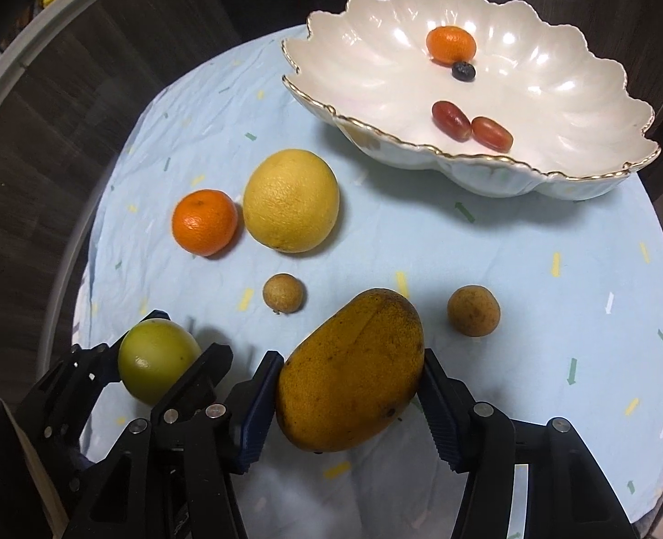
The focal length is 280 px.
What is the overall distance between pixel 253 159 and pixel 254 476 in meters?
0.228

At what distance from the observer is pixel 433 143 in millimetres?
166

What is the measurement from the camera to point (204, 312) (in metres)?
0.177

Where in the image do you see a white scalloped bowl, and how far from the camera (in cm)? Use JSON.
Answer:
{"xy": [481, 174], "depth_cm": 10.0}

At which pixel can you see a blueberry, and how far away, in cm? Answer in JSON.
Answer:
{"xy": [462, 72], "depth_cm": 17.5}

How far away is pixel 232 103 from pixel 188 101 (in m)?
0.095

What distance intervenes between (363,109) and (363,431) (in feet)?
0.661

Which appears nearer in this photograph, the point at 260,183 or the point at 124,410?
the point at 260,183

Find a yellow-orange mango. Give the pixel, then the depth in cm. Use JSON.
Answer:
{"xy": [357, 332], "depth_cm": 10.1}

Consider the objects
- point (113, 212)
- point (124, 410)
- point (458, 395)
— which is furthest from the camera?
point (113, 212)

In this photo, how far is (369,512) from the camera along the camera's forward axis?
0.111m

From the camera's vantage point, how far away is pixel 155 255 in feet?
0.674

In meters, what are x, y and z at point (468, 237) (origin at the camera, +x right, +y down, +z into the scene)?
(0.079, -0.020, 0.150)

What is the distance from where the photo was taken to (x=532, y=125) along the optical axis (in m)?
0.155

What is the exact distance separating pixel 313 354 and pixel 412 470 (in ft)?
0.290

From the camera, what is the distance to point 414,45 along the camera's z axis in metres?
0.206

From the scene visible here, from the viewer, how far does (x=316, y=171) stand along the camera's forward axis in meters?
0.139

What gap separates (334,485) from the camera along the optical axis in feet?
0.397

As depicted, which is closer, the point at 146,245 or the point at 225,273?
the point at 225,273

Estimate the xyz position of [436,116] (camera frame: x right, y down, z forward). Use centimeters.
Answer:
(7.0, -10.6, 16.3)
